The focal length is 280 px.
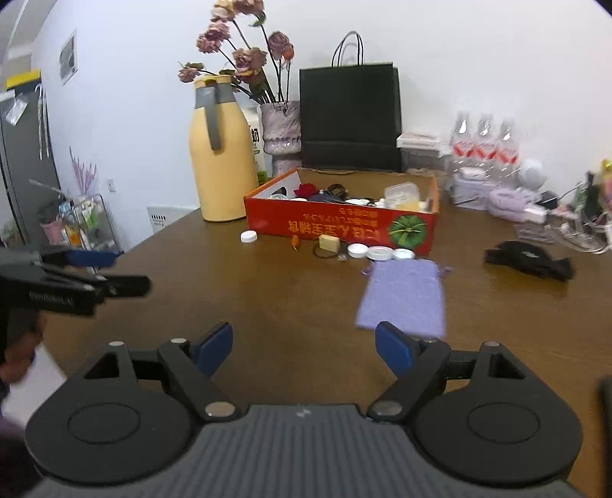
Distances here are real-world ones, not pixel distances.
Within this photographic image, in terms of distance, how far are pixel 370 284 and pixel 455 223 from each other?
278mm

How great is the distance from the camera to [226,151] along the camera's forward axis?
526mm

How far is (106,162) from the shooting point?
132.8 cm

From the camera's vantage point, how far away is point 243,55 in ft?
1.78

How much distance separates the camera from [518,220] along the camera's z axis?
49.7cm

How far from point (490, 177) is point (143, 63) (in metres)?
1.39

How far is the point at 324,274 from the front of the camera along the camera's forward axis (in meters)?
0.40

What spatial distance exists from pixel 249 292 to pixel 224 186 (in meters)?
0.28

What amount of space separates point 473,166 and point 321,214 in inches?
17.45

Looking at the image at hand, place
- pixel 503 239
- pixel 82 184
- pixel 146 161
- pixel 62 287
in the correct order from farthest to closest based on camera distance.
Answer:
pixel 82 184 → pixel 146 161 → pixel 503 239 → pixel 62 287

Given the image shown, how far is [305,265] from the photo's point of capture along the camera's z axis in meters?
0.42

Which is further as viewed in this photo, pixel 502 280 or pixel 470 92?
pixel 470 92

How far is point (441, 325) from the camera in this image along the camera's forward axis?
283 millimetres

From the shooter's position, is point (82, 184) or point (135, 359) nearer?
point (135, 359)

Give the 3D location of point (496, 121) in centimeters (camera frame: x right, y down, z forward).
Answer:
(48.5, -34.5, 55.0)

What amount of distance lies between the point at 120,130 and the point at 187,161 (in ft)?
1.84

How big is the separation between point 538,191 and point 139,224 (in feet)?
5.94

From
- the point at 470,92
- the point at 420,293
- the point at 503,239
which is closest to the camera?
the point at 420,293

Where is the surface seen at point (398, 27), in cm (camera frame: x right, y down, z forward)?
(23.9, -59.3, 53.4)

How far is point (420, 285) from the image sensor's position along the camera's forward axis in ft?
1.13

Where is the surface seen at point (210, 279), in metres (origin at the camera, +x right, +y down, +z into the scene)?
(-0.143, 0.034, 0.410)

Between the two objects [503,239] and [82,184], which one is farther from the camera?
[82,184]

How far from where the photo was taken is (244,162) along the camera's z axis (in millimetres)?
564
